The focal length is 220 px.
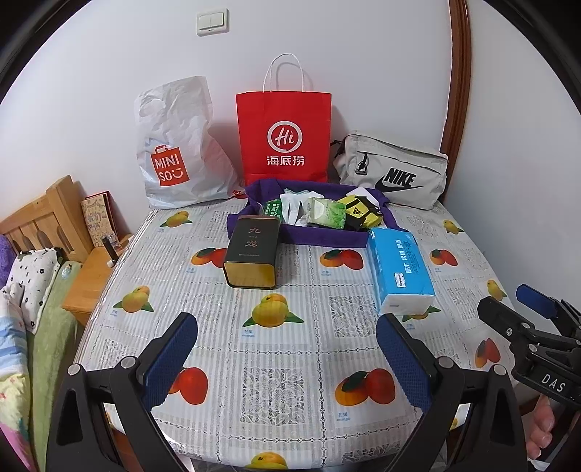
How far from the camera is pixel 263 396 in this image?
0.765 ft

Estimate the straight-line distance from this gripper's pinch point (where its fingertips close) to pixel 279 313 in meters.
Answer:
0.206

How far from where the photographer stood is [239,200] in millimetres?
565

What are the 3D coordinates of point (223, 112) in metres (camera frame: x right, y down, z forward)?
(-0.182, -0.406, 0.537)

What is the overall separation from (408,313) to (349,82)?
2.056 ft

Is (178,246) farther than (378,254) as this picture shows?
Yes

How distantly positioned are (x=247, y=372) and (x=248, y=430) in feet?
0.261

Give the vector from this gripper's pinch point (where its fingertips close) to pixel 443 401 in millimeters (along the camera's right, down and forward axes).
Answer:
(50, 13, -85)

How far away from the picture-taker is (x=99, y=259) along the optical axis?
0.642 meters

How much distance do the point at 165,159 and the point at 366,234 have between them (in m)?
0.463

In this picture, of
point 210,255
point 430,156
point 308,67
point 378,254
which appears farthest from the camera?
point 430,156

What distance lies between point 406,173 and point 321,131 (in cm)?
25.5

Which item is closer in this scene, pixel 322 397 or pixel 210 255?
pixel 322 397

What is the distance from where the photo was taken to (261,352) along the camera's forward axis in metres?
0.278

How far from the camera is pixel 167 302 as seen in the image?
1.088ft

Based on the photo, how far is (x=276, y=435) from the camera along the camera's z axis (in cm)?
19.5

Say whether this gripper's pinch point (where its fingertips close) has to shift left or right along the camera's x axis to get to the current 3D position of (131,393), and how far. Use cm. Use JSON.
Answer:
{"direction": "left", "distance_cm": 5.0}

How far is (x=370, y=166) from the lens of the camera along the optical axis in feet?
1.764

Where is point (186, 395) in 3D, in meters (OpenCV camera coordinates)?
(-0.130, 0.186, 0.224)

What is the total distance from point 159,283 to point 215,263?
0.114 m

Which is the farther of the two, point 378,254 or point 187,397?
point 378,254

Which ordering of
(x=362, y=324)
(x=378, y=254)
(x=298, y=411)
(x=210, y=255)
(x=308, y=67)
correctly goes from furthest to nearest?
(x=308, y=67)
(x=210, y=255)
(x=378, y=254)
(x=362, y=324)
(x=298, y=411)

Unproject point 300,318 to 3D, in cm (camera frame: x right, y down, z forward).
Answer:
(2.0, 9.8, 32.2)

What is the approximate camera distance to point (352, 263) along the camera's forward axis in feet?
1.333

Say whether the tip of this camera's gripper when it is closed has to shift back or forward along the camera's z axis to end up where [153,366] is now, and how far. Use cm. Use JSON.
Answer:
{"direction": "back", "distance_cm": 6.6}

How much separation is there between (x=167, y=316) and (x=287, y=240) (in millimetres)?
262

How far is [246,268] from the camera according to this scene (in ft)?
1.077
